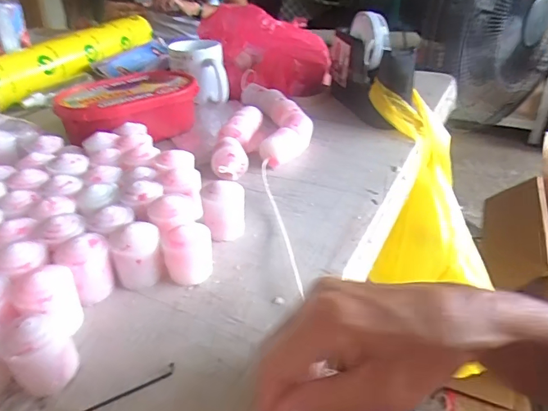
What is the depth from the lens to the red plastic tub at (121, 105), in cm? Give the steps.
Edges: (53, 110), (197, 94)
Actual size parallel to the image plane ≈ 19.9 cm
Apparent size = √((197 − 53)² + (110 − 94)²) = 145 px
Focal length ≈ 440 px
Depth = focal length × actual size / apparent size = 440 × 19.9 / 145 = 60.4 cm
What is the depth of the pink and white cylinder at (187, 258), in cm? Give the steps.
Edges: (188, 223), (188, 286)
Actual size parallel to the image plane ≈ 4.9 cm
Apparent size = 286 − 223 = 63 px
Depth = focal length × actual size / apparent size = 440 × 4.9 / 63 = 34.2 cm
